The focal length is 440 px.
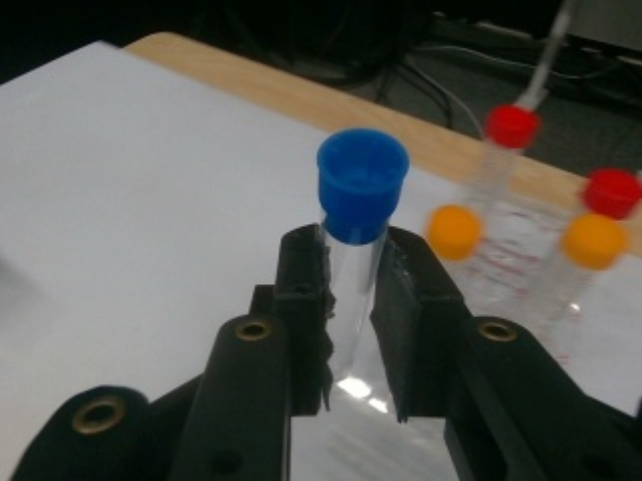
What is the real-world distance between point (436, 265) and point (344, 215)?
23mm

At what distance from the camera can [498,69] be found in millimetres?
1762

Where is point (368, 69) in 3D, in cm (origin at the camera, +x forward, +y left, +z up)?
(168.2, -18.1, 66.0)

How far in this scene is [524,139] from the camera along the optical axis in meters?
0.206

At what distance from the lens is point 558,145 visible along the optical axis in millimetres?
1424

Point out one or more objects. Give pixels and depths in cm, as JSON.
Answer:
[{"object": "blue cap", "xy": [362, 185], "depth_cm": 7.0}]

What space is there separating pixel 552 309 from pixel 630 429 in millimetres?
149

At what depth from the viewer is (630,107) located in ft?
5.158

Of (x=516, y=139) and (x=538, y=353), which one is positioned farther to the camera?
(x=516, y=139)

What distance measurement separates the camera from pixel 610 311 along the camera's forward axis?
288mm

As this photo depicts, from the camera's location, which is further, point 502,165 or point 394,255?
point 502,165

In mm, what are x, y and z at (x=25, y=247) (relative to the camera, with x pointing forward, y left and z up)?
(316, 220, -5)

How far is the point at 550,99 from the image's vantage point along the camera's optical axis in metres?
1.603

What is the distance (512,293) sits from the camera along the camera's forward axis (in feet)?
0.710

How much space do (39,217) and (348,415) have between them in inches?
11.09

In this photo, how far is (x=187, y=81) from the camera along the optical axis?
1.564ft

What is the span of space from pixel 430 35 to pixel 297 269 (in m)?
2.091
